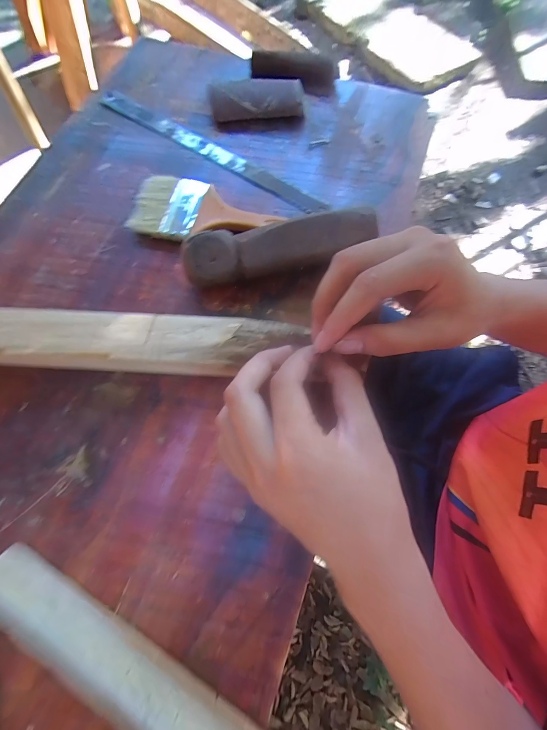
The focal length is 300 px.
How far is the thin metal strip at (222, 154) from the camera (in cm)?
32.9
